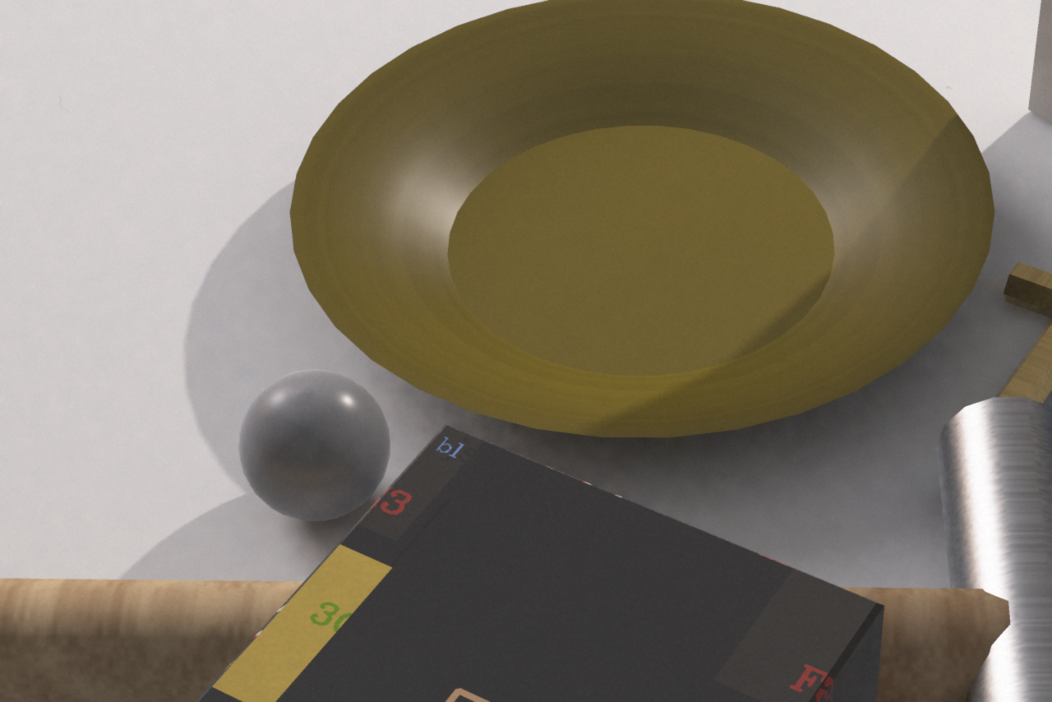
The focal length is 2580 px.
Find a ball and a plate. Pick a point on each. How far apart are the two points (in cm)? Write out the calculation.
Ball: pixel (314, 445), depth ~ 50.2 cm
Plate: pixel (642, 215), depth ~ 58.4 cm
Offset in the image plane ~ 8.3 cm
Depth offset = 58.4 - 50.2 = 8.2 cm
Straight-line distance = sqrt(offset in the image plane**2 + depth offset**2) = sqrt(8.3**2 + 8.2**2) = 11.7 cm
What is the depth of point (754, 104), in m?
0.605
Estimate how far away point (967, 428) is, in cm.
50.2
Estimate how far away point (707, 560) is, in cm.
33.1
